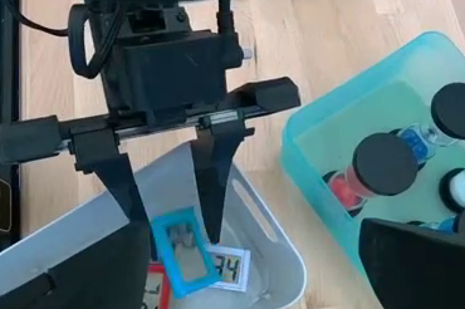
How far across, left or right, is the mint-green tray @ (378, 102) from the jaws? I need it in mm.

right: 150 millimeters

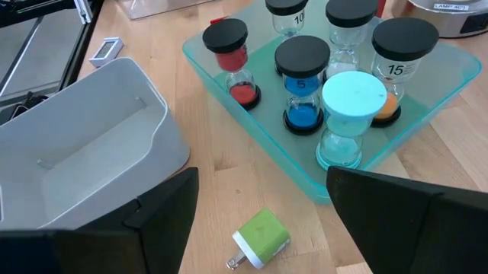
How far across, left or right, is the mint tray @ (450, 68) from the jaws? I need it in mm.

right: 182 millimeters

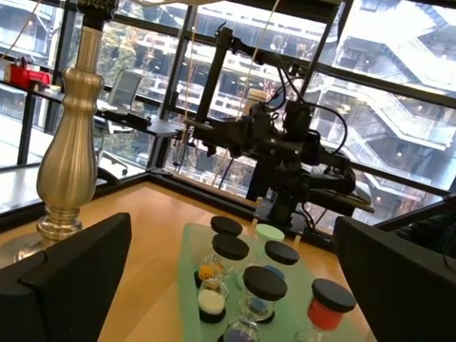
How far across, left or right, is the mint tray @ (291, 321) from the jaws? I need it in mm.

right: 113 millimeters

